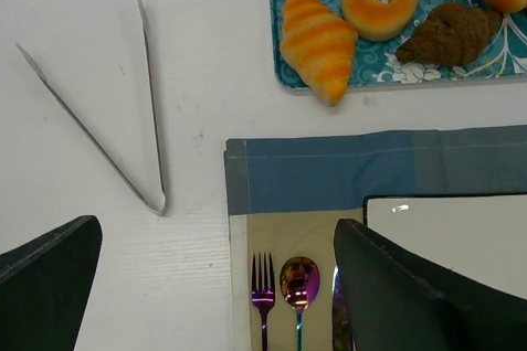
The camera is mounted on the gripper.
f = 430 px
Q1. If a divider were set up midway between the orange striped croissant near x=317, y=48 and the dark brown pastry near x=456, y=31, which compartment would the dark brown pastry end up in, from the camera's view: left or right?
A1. right

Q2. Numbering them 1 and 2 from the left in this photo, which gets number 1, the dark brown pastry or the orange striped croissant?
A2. the orange striped croissant

